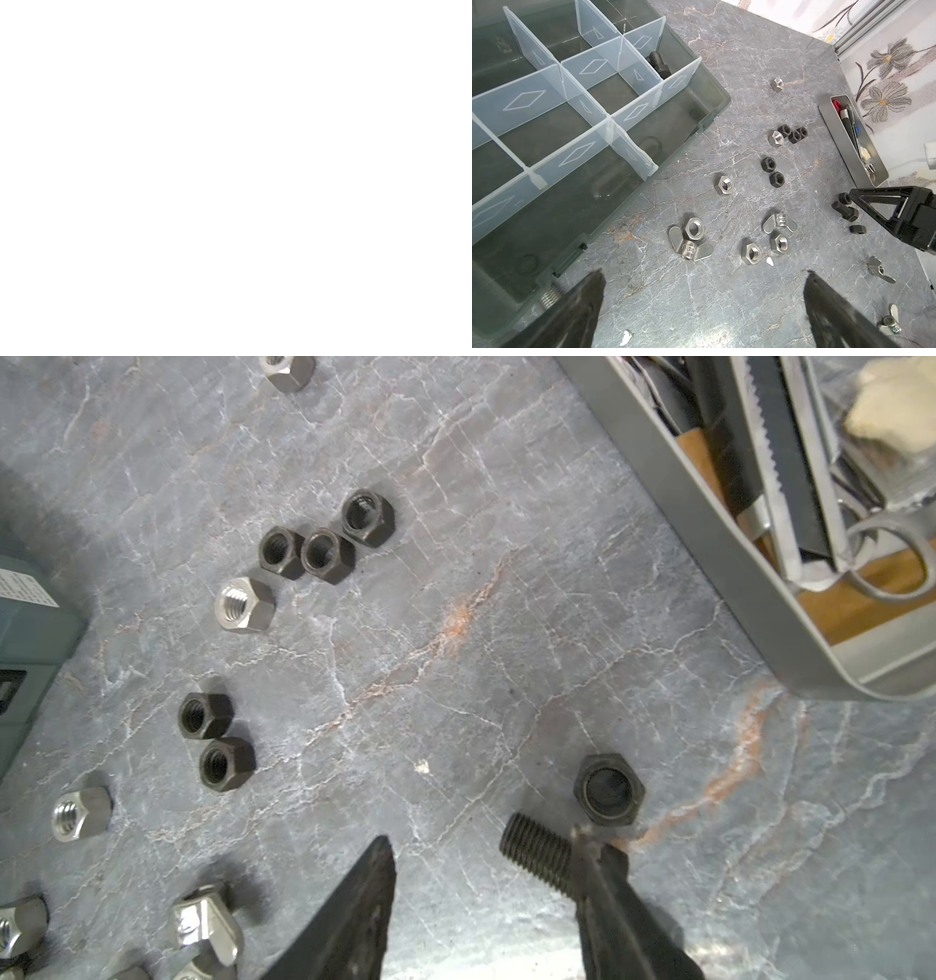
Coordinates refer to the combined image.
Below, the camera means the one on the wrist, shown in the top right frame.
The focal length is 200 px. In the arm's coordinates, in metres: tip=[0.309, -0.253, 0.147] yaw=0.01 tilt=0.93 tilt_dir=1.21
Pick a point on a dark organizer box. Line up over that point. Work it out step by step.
Dark organizer box: at (689, 92)
Spot straight below the gripper: (643, 265)
Error right in the image ≈ 0.045 m
Error up in the image ≈ 0.224 m
Image right, in the arm's axes = (cos(yaw), sin(yaw)) = (cos(0.01), sin(0.01)) = (1.000, 0.010)
Image up, in the arm's axes = (-sin(yaw), cos(yaw)) = (-0.010, 1.000)
Move = error right × image right + error up × image up = 0.045 × (1.000, 0.010) + 0.224 × (-0.010, 1.000) = (0.043, 0.224) m
Goal = tip + move = (0.309, -0.253) + (0.043, 0.224) = (0.352, -0.029) m
Distance to move = √(0.043² + 0.224²) = 0.228 m
Lined up already (within 0.02 m)? 0.228 ≥ 0.02, so no
